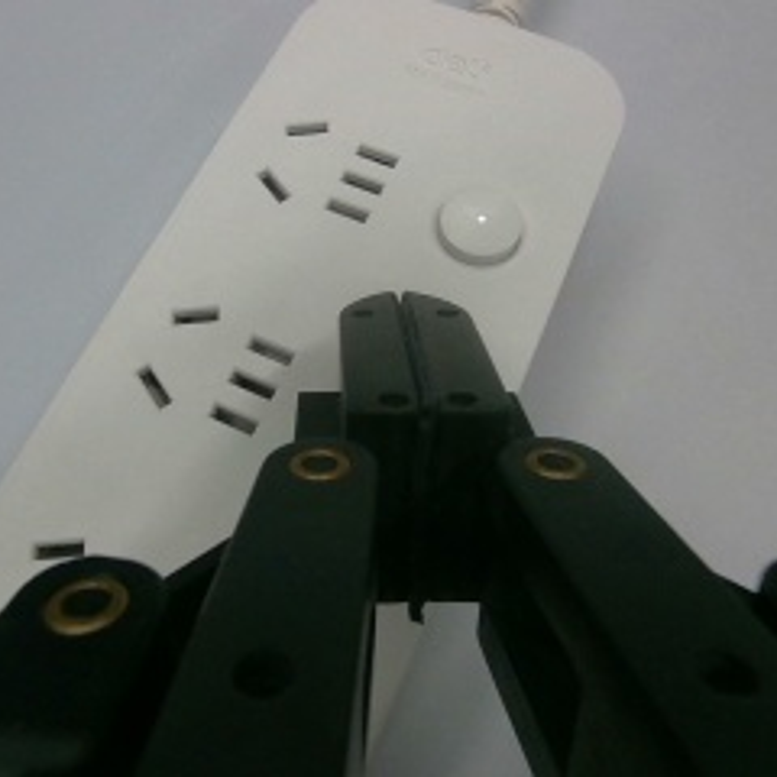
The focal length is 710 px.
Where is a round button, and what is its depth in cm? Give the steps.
Position in the image: (480, 225)
Opposite edges: (438, 226), (522, 226)
Span in pixels = 522 - 438 = 84 px
Real span: about 1.5 cm
Distance = focal length * real span / span in pixels = 710 * 1.5 / 84 = 12.7 cm
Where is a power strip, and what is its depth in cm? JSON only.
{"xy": [399, 176], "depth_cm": 13.2}
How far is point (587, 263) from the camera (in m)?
0.158
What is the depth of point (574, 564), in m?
0.060
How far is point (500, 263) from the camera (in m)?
0.125
